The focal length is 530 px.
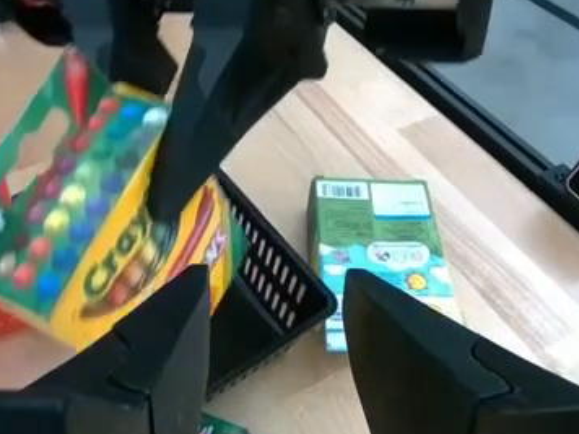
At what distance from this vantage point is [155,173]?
0.154 metres

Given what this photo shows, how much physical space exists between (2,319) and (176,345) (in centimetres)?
24.0

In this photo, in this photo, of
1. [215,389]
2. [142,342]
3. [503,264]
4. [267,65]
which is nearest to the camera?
[142,342]

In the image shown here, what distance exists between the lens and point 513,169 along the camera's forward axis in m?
0.397

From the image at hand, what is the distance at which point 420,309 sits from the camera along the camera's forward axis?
0.088 meters

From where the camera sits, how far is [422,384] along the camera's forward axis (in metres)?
0.075

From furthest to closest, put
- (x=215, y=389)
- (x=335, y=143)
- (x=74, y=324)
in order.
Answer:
(x=335, y=143) → (x=215, y=389) → (x=74, y=324)

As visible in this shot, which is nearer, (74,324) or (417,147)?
(74,324)

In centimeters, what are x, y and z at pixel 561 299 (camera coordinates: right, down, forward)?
(15.5, 4.7, 32.4)

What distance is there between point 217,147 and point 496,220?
0.252 metres

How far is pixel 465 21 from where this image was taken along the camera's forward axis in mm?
170

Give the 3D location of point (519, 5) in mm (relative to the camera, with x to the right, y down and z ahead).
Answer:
(959, -891, 2300)

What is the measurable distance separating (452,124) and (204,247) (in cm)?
29.4

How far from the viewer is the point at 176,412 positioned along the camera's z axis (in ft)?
0.231

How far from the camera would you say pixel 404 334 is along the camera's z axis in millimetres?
80

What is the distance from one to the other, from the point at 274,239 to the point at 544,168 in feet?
0.742

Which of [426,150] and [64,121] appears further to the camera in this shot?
[426,150]

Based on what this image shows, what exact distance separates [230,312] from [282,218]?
8.0 cm

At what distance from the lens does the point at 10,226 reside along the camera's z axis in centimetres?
13.8

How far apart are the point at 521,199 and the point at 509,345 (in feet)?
0.386

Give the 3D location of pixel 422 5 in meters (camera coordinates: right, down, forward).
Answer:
(0.042, -0.068, 0.173)

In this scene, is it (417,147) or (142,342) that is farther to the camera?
(417,147)

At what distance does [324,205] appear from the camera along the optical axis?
0.325m
